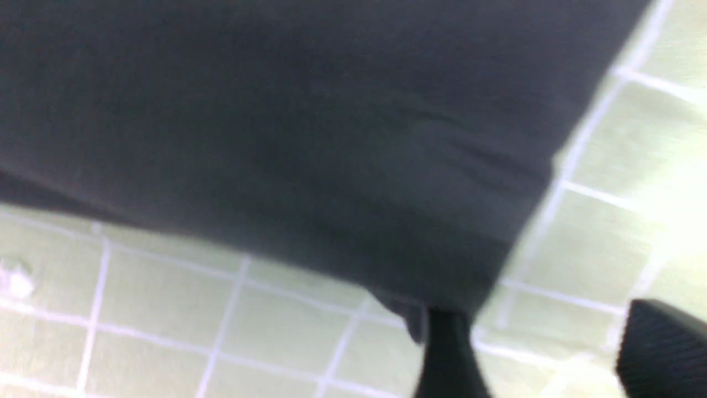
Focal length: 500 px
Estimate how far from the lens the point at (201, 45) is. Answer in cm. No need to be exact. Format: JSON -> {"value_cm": 16}
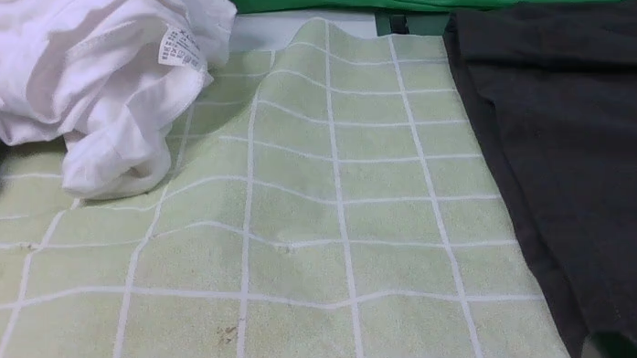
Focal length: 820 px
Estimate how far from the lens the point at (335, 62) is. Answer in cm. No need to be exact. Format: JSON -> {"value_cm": 55}
